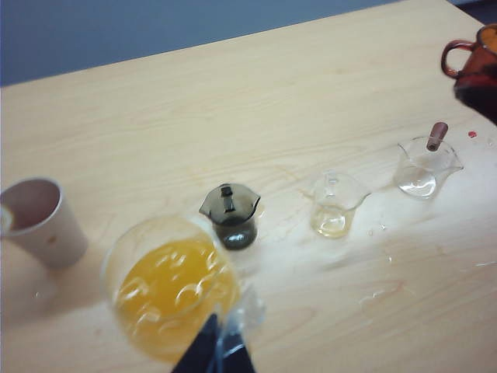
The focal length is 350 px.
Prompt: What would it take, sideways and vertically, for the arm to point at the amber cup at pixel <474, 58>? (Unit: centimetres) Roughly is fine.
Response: Move the gripper 21 centimetres right and 3 centimetres up.

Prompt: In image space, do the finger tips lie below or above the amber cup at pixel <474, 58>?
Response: In the 2D image, the finger tips are below the amber cup at pixel <474, 58>.

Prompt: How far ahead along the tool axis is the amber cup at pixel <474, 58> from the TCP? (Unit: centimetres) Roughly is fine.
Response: About 28 centimetres along the axis.

